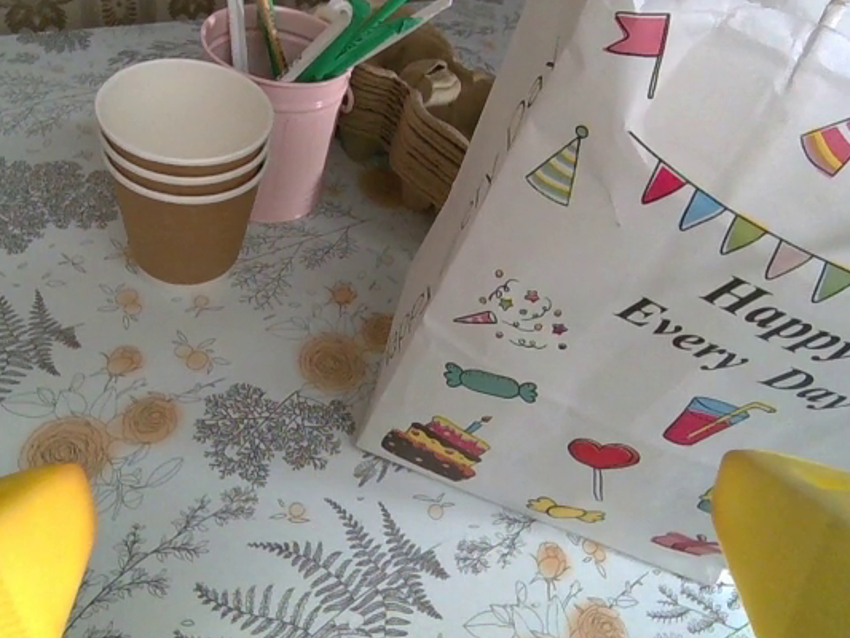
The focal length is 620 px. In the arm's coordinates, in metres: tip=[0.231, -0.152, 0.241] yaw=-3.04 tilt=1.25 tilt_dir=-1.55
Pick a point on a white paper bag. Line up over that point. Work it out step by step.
White paper bag: pixel (651, 279)
Going straight down, the gripper lands: below the picture
Gap right in the picture ≈ 0.094 m
Gap up in the picture ≈ 0.098 m
Picture right, in the arm's axes = (cos(yaw), sin(yaw)) = (cos(-3.04), sin(-3.04)) = (-0.995, -0.101)
Picture up, in the arm's axes = (-sin(yaw), cos(yaw)) = (0.101, -0.995)
Move = gap right * picture right + gap up * picture up = 0.094 * (-0.995, -0.101) + 0.098 * (0.101, -0.995) = (-0.084, -0.107) m
Target = tip + move = (0.231, -0.152) + (-0.084, -0.107) = (0.147, -0.259) m
Distance to move = sqrt((-0.084)^2 + (-0.107)^2) = 0.136 m
Lined up before moving (within 0.02 m)? 0.136 >= 0.02, so no
